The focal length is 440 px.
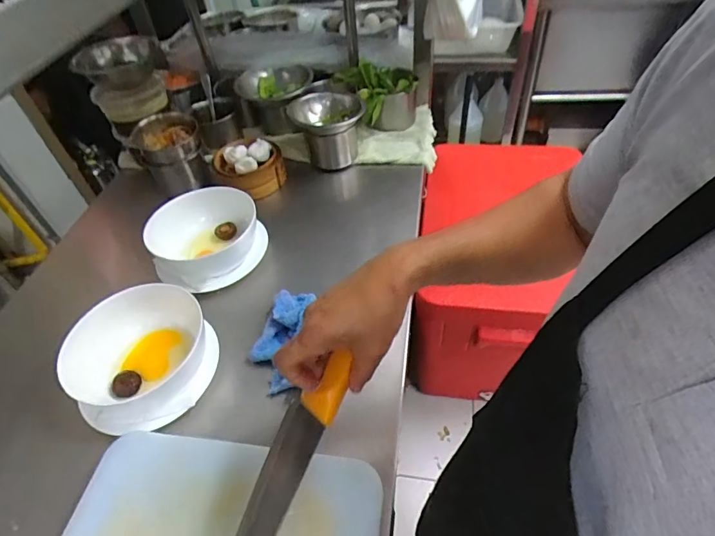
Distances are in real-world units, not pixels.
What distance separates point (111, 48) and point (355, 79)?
537mm

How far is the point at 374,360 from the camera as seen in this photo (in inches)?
15.75

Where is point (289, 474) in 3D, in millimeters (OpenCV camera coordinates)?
(-66, 199, 425)

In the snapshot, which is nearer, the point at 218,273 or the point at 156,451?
the point at 156,451

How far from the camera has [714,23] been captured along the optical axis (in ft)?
0.72

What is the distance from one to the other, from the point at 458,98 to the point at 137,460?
1.94m

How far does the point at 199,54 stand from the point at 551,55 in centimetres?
139.5

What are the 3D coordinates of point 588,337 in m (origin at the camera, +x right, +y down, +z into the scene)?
(0.118, 0.035, 0.226)

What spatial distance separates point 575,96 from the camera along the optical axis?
2.04m

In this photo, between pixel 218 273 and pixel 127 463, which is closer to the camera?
pixel 127 463

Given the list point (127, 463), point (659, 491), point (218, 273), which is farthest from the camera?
point (218, 273)

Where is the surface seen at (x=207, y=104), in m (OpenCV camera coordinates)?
(-0.371, -0.403, 1.087)

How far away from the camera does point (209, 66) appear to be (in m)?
1.17

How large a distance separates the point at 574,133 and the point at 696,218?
7.053 feet

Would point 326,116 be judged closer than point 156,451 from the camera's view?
No

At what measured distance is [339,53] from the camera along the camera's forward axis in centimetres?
110.9

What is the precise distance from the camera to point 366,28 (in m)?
1.11

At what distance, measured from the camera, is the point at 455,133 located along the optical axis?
2098mm

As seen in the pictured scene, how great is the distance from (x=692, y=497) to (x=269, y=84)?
1.14 meters

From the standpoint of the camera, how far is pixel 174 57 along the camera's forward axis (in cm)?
115.9

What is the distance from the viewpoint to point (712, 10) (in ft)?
0.74

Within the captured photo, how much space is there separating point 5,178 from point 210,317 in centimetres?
122.7

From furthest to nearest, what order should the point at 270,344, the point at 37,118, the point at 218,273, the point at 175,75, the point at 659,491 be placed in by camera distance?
the point at 37,118, the point at 175,75, the point at 218,273, the point at 270,344, the point at 659,491
